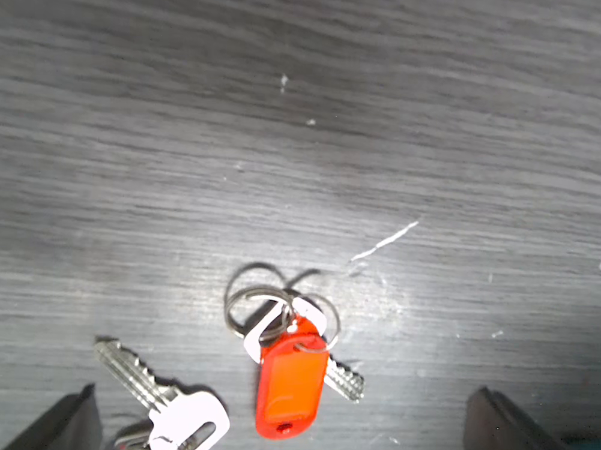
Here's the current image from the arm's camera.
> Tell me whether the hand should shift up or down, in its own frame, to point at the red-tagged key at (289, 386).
down
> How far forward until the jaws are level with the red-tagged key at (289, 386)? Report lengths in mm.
approximately 28 mm
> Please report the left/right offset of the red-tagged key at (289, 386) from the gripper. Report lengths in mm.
right: 6 mm
